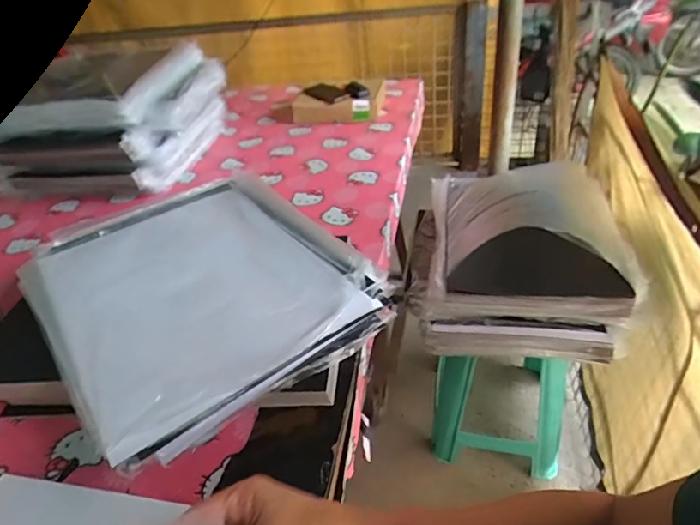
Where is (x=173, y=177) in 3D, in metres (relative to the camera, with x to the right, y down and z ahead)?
(-0.491, -0.238, 1.345)

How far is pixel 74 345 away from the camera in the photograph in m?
0.71

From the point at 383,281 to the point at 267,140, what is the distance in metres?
0.95

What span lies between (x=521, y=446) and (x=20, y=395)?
1.29 metres

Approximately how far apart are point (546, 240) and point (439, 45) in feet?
3.57

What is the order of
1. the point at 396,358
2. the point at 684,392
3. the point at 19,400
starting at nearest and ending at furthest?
the point at 19,400 → the point at 684,392 → the point at 396,358

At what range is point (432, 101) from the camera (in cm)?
200.1

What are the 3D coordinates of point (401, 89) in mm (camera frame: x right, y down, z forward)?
(189, -639, 1783)

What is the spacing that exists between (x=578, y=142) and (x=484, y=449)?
1255 mm

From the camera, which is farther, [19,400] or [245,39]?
[245,39]

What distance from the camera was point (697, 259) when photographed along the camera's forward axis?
2.841 ft

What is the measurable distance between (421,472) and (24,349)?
117.0cm

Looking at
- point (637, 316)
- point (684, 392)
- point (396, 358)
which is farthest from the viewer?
point (396, 358)

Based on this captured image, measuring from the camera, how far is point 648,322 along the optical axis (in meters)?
1.08

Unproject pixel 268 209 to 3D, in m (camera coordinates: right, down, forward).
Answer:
(-0.155, -0.101, 0.921)

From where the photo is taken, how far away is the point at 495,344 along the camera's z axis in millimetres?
1088

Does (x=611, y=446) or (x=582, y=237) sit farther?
(x=611, y=446)

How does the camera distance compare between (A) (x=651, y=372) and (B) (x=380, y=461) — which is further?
(B) (x=380, y=461)

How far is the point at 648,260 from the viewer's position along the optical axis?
3.803ft

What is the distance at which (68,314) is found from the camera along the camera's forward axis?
0.76 m

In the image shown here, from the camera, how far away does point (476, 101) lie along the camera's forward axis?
6.357ft

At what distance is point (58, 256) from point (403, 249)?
52.69 inches

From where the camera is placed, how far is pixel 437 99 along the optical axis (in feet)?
6.50
